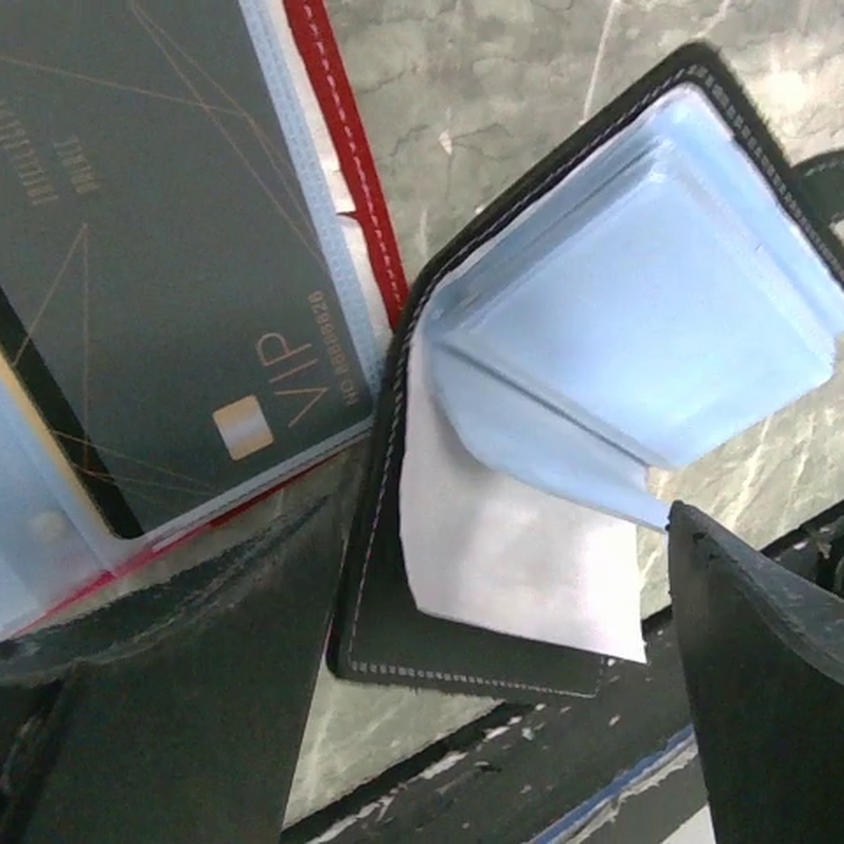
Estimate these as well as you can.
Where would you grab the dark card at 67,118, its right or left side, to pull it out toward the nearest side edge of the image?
left
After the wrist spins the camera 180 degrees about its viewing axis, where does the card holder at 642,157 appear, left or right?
left
